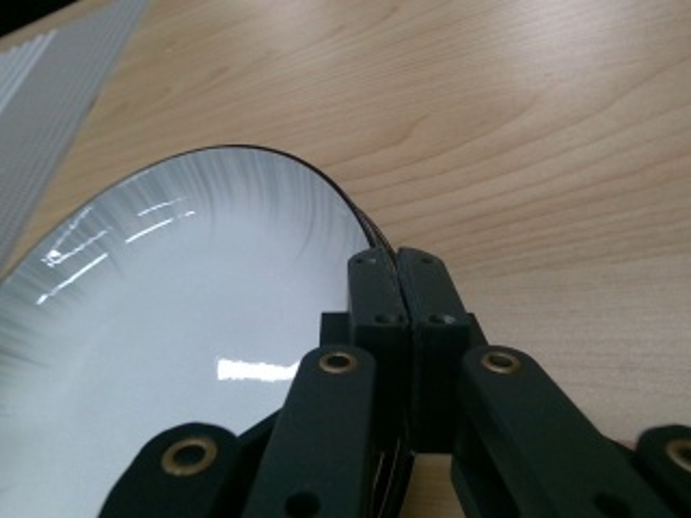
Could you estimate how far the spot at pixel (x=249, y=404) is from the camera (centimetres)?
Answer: 15.3cm
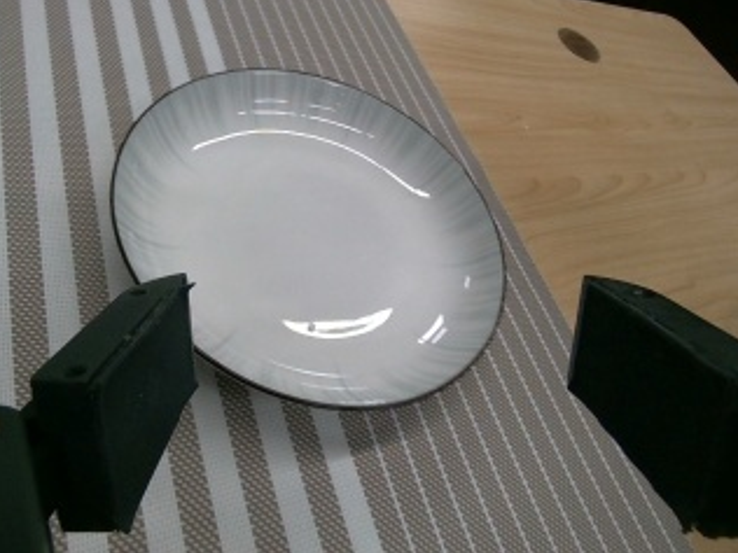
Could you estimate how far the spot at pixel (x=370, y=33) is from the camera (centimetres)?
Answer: 36.6cm
